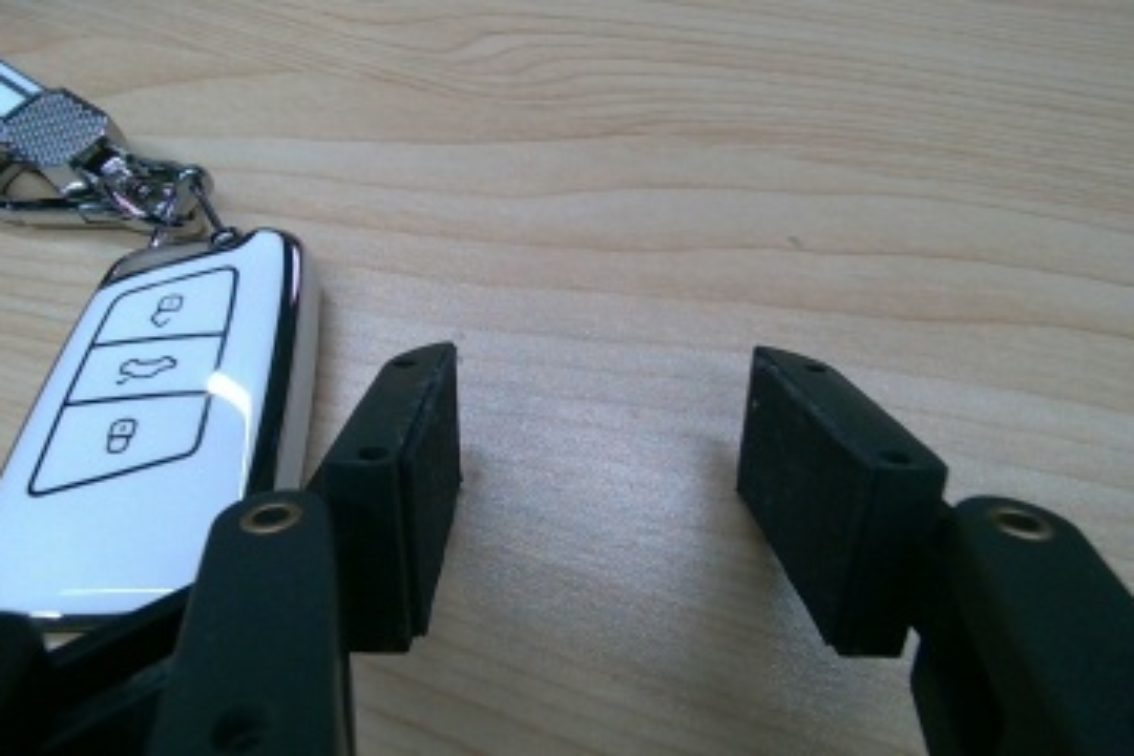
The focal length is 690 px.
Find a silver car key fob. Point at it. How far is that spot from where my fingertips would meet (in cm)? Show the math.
Where the fingertips would meet: at (601, 417), depth ≈ 11.2 cm
Silver car key fob: at (165, 426), depth ≈ 9.5 cm
Forward = object depth - fingertip depth = 9.5 - 11.2 = -1.7 cm
Right of the fingertips ≈ -6.2 cm
Down from the fingertips ≈ 0.0 cm
Distance = √(forward² + right² + down²) = √((-1.7)² + (-6.2)² + 0.0²) = 6.4 cm
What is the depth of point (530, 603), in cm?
10.1
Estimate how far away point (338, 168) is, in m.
0.144
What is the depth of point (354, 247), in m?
0.133
